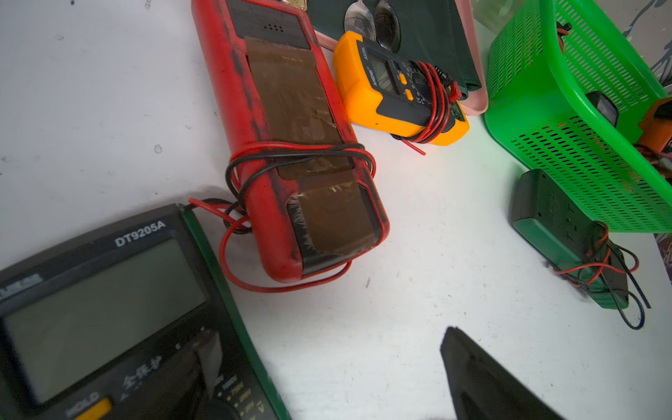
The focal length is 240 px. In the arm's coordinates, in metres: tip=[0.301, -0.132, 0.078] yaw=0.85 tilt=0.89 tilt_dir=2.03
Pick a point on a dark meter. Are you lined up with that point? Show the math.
Dark meter: at (108, 303)
Going straight down, the gripper lands at: (288, 321)
Gap right in the picture ≈ -0.086 m
Gap up in the picture ≈ 0.012 m
Picture right, in the arm's axes = (cos(yaw), sin(yaw)) = (cos(0.85), sin(0.85)) = (0.660, 0.751)
Picture up, in the arm's axes = (-sin(yaw), cos(yaw)) = (-0.751, 0.660)
Move = gap right × picture right + gap up × picture up = -0.086 × (0.660, 0.751) + 0.012 × (-0.751, 0.660) = (-0.066, -0.057) m
New position = tip + move = (0.301, -0.132) + (-0.066, -0.057) = (0.235, -0.189) m
Distance to move = √((-0.066)² + (-0.057)²) = 0.087 m
Lined up (within 0.02 m)? 0.087 ≥ 0.02, so no
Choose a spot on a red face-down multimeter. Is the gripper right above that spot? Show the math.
Red face-down multimeter: at (313, 207)
Going straight down, the gripper lands at: (288, 321)
Gap right in the picture ≈ 0.000 m
Gap up in the picture ≈ 0.060 m
Picture right, in the arm's axes = (cos(yaw), sin(yaw)) = (cos(0.85), sin(0.85)) = (0.660, 0.751)
Picture up, in the arm's axes = (-sin(yaw), cos(yaw)) = (-0.751, 0.660)
Move = gap right × picture right + gap up × picture up = 0.000 × (0.660, 0.751) + 0.060 × (-0.751, 0.660) = (-0.045, 0.040) m
New position = tip + move = (0.301, -0.132) + (-0.045, 0.040) = (0.256, -0.092) m
Distance to move = √((-0.045)² + 0.040²) = 0.060 m
Lined up (within 0.02 m)? 0.060 ≥ 0.02, so no
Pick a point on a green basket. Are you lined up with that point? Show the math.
Green basket: at (542, 118)
Going straight down, the gripper lands at: (288, 321)
Gap right in the picture ≈ 0.257 m
Gap up in the picture ≈ 0.183 m
Picture right, in the arm's axes = (cos(yaw), sin(yaw)) = (cos(0.85), sin(0.85)) = (0.660, 0.751)
Picture up, in the arm's axes = (-sin(yaw), cos(yaw)) = (-0.751, 0.660)
Move = gap right × picture right + gap up × picture up = 0.257 × (0.660, 0.751) + 0.183 × (-0.751, 0.660) = (0.032, 0.314) m
New position = tip + move = (0.301, -0.132) + (0.032, 0.314) = (0.333, 0.182) m
Distance to move = √(0.032² + 0.314²) = 0.316 m
Lined up (within 0.02 m)? 0.316 ≥ 0.02, so no
